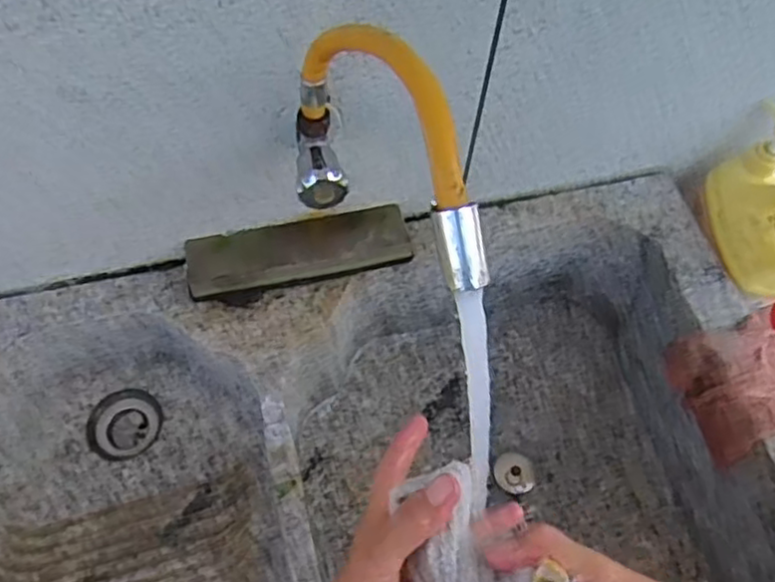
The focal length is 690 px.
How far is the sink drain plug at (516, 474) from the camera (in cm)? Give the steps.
Edges: (514, 452), (514, 495)
Physical size ≈ 4.8 cm
Apparent size = 495 - 452 = 43 px
Distance from the camera = focal length · physical size / apparent size = 690 · 4.8 / 43 = 77.0 cm
